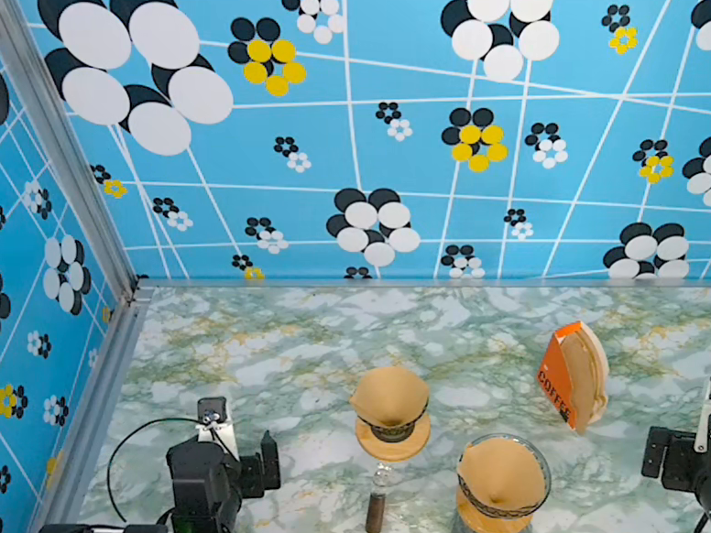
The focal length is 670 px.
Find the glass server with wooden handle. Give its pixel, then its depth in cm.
(376, 505), 87.8 cm
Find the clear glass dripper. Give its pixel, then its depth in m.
(505, 475), 0.829 m
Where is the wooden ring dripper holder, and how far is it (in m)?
(406, 450), 0.880 m
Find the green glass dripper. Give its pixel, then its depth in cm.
(385, 433), 89.8 cm
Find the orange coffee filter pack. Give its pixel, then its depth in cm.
(574, 364), 102.3 cm
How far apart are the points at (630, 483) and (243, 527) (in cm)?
55.7
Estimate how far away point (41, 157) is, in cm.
100.6
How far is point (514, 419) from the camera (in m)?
1.047
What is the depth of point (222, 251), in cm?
122.5
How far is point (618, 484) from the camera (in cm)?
97.4
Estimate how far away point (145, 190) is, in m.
1.118
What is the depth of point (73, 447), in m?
1.075
